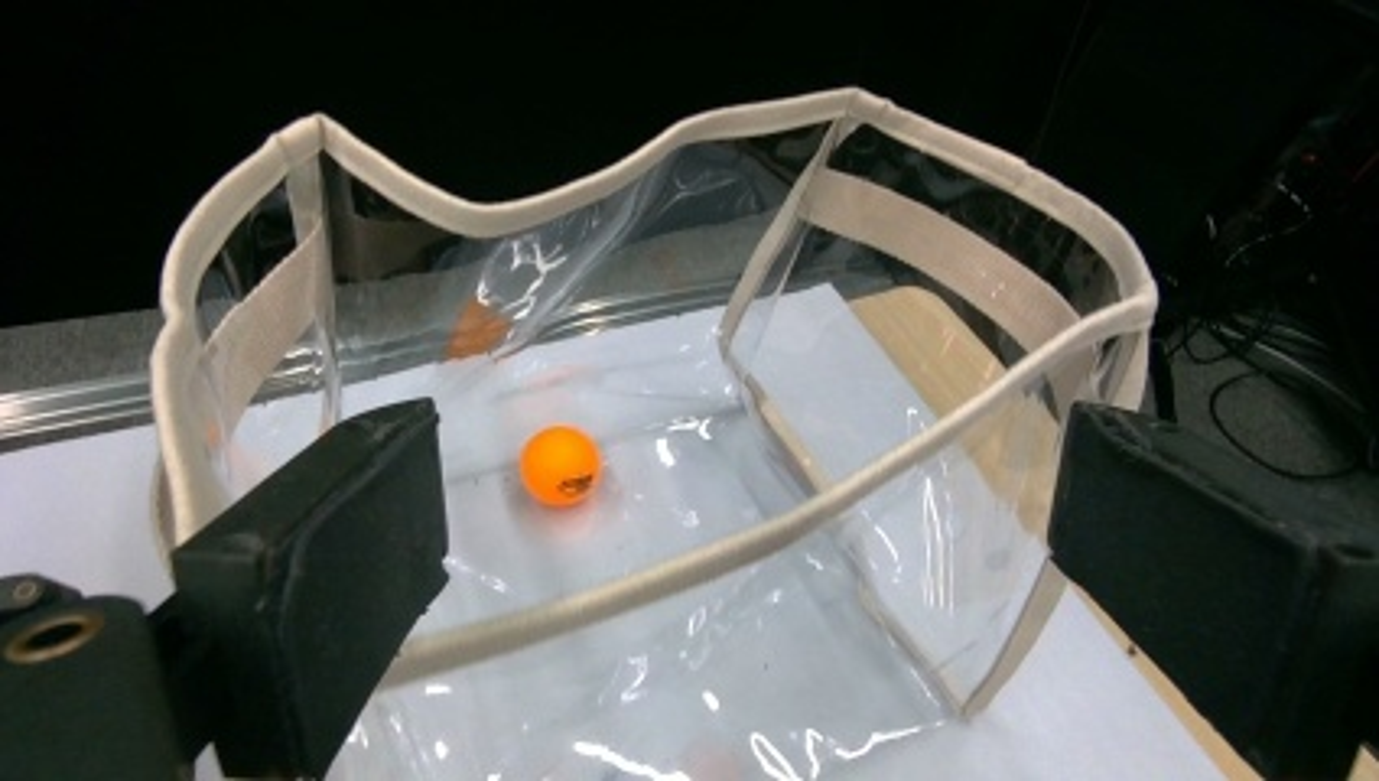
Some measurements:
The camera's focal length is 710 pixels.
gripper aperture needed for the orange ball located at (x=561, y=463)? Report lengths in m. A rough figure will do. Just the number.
0.04
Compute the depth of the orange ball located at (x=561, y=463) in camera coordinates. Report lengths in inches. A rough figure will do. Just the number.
14
